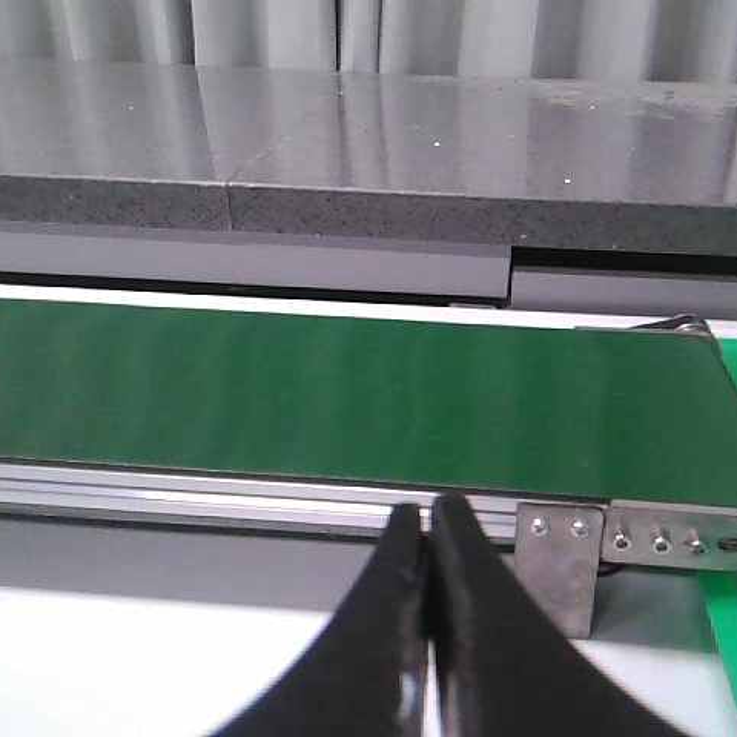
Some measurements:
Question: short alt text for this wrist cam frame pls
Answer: Gripper facing an empty conveyor belt

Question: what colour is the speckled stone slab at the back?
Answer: grey

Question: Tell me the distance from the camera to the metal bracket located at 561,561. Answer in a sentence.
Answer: From where the picture was taken, the metal bracket located at 561,561 is about 30.5 cm away.

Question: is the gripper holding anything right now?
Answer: No, there's nothing between the fingers.

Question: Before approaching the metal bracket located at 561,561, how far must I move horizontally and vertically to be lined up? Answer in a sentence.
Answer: To point right at the metal bracket located at 561,561, I need to shift 5.1 cm to the right and 11.5 cm down.

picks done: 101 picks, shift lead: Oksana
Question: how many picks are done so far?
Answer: 101 picks

